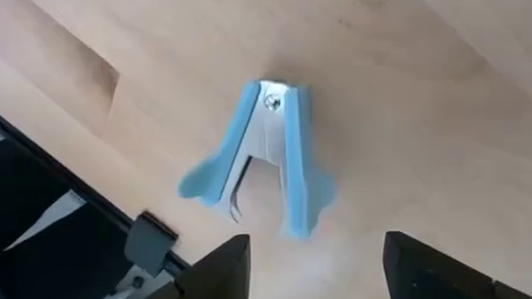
Report the distance the light blue stapler remover lies ahead of the fingertips along the gripper's heading. Answer in centimetres. Leave out the unit.
2.9
Are you pointing at the light blue stapler remover closely enough that the miss is under 1.5 centimetres? (Y/N)
N
